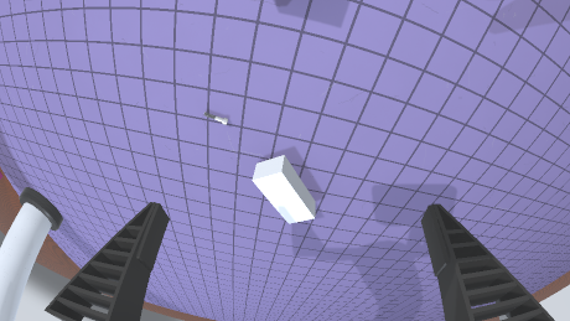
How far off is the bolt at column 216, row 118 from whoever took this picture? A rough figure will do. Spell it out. nineteen centimetres
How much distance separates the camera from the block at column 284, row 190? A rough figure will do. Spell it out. twenty-one centimetres
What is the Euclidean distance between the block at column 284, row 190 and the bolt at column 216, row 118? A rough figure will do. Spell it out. seven centimetres
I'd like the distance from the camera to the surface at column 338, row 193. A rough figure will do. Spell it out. twenty-three centimetres
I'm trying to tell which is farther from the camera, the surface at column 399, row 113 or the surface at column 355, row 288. the surface at column 355, row 288
